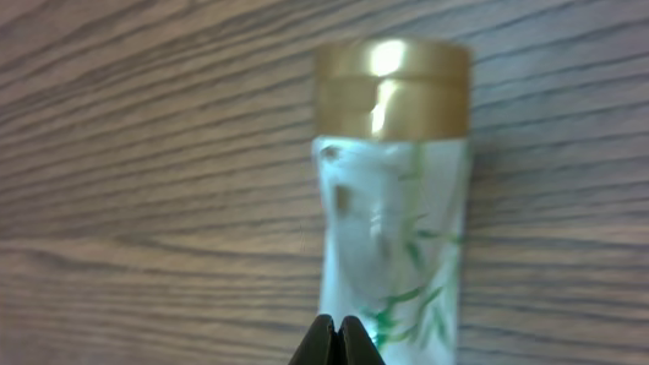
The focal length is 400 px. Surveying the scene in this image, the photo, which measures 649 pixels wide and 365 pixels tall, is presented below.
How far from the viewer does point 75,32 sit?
0.628 feet

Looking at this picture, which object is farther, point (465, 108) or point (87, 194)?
point (87, 194)

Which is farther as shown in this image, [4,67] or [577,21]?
[4,67]

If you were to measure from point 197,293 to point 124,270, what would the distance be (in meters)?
0.041

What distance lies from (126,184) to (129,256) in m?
0.035

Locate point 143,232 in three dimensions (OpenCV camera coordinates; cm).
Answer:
(-8.5, 2.3, 18.7)

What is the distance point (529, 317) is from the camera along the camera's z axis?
0.141 meters

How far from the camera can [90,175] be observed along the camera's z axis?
0.194 m

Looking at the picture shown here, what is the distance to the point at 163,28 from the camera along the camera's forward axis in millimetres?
177

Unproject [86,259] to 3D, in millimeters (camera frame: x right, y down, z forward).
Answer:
(-118, 38, 198)

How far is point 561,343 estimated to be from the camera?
0.139 m

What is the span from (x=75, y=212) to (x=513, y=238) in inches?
7.88

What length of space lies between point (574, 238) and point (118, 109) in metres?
0.198

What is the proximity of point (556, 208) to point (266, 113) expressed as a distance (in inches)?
4.57

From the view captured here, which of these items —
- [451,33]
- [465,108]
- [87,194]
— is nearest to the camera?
[465,108]

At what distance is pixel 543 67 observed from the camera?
13.5cm

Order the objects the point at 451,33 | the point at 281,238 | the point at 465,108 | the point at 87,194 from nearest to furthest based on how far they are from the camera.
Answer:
the point at 465,108 < the point at 451,33 < the point at 281,238 < the point at 87,194

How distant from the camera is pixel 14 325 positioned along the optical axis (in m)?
0.216

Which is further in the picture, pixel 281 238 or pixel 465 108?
pixel 281 238

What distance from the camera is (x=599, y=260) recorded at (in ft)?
0.439

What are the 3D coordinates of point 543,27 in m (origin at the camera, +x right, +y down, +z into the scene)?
(0.075, -0.053, 0.134)

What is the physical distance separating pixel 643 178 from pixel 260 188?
0.140 meters

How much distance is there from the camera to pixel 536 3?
5.30 inches
